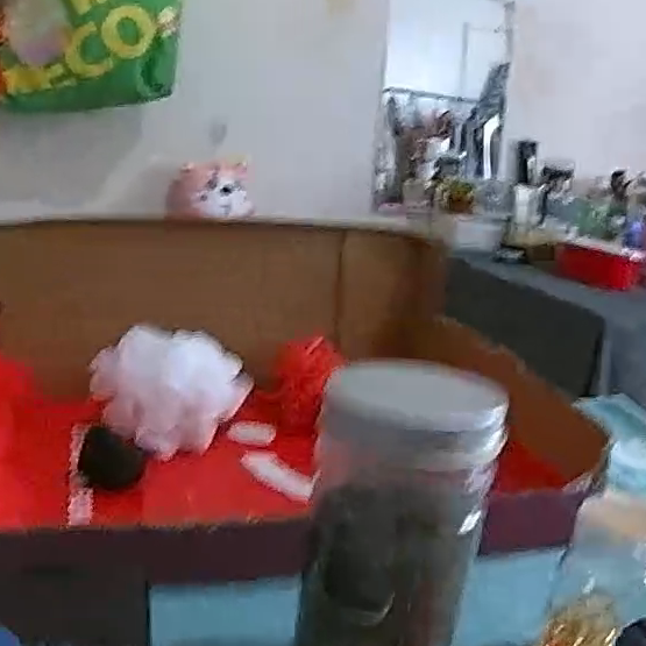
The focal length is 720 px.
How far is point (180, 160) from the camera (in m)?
1.325
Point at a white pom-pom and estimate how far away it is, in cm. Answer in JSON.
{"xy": [168, 381], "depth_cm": 43.0}
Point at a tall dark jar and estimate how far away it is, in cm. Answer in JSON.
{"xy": [395, 532], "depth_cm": 21.1}
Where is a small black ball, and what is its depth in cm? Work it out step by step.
Position in the image: (109, 456)
Edges: (79, 445), (138, 482)
Size in pixels = sqrt((138 - 79)^2 + (482 - 445)^2) = 70 px
Real size: about 4.0 cm
Depth = focal length * real size / size in pixels = 720 * 4.0 / 70 = 41.1 cm
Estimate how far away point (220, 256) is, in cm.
52.7
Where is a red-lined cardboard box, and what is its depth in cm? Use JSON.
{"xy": [243, 532], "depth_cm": 31.1}
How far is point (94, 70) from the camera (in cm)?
105.3
